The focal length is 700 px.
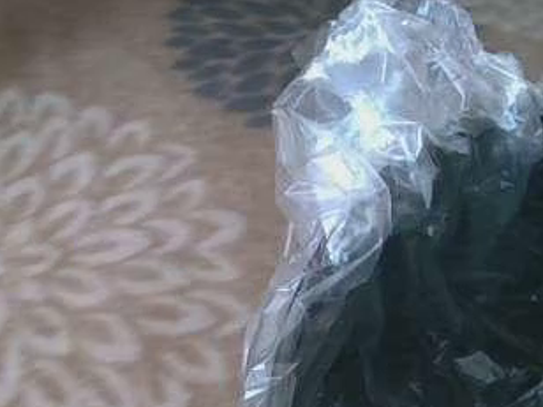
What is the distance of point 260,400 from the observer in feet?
0.530

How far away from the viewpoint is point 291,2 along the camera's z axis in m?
0.877

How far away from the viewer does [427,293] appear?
21.5 cm

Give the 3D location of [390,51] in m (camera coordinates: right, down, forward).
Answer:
(0.031, -0.039, 0.192)

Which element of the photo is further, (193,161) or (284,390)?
(193,161)

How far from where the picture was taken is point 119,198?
0.637 meters

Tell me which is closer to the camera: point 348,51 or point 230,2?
point 348,51

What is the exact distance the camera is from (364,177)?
0.592 ft

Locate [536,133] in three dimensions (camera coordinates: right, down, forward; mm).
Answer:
(71, -18, 194)

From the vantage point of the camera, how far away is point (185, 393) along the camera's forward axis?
51.8cm

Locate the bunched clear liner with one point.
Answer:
(388, 118)

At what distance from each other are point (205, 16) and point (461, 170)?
0.689 m

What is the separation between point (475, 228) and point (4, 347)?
16.72 inches

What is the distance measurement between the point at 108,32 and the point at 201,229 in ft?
0.980

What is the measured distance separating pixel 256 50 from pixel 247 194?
8.58 inches

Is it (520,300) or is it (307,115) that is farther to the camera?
(520,300)

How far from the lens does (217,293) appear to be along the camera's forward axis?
58.3 cm

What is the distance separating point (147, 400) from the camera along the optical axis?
509 millimetres
